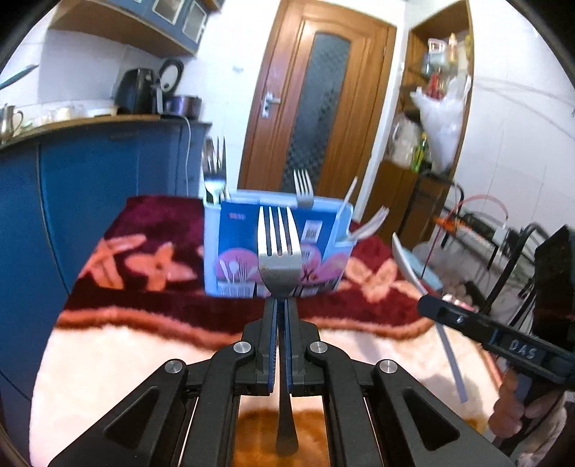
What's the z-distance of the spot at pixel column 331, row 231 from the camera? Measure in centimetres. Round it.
25 centimetres
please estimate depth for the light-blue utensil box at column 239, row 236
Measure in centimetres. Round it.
22 centimetres
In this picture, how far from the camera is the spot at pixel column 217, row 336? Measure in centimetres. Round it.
20 centimetres
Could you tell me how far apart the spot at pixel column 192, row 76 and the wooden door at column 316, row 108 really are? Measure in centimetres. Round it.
92 centimetres
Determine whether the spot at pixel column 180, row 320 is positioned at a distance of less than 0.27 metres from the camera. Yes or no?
Yes
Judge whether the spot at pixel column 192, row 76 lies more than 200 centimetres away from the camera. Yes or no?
No
